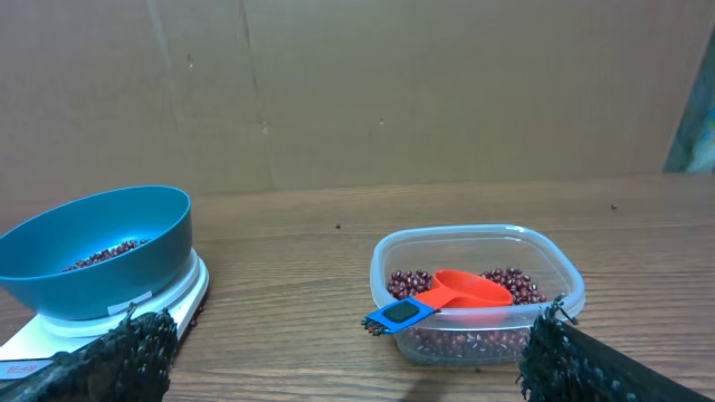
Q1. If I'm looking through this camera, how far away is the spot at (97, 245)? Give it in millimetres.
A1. approx. 410mm

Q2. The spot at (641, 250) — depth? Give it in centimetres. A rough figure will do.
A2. approx. 42cm

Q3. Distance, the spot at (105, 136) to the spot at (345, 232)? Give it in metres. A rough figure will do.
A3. approx. 0.46m

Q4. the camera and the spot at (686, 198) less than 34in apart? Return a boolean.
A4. true

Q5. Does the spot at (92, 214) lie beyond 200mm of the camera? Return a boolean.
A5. true

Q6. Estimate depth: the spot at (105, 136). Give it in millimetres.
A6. approx. 619mm

